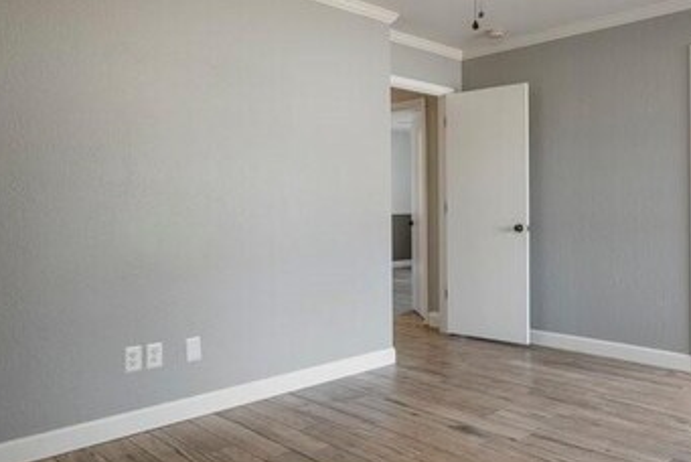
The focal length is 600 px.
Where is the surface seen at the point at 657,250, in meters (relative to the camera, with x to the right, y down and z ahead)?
(2.11, 0.13, 3.80)

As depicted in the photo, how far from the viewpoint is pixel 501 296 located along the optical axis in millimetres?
4582

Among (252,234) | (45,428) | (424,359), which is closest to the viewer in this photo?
(45,428)

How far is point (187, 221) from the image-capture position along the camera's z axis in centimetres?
322

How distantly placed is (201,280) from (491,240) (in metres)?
2.33

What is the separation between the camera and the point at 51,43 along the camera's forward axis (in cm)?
282

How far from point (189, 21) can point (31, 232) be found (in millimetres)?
1281

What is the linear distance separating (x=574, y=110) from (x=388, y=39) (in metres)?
1.47

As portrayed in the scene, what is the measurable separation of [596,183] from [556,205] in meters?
0.37

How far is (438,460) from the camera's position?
2567 mm

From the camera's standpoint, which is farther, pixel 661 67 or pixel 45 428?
pixel 661 67

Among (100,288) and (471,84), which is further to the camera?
(471,84)

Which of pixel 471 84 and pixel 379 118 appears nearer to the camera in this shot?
pixel 379 118

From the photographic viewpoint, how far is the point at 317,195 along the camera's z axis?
3.72 meters

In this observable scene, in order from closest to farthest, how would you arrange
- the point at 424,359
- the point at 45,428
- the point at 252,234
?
1. the point at 45,428
2. the point at 252,234
3. the point at 424,359

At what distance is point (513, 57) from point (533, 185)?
1052 mm

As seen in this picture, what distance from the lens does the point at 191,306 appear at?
128 inches

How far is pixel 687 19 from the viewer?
3.57 m

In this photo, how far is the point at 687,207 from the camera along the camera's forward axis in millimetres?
3639

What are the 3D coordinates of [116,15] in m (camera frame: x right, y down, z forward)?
(-1.07, -1.03, 2.99)

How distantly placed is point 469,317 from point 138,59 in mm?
3083

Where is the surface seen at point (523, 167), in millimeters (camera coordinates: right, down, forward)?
(1368, -488, 4393)

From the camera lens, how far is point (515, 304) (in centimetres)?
450
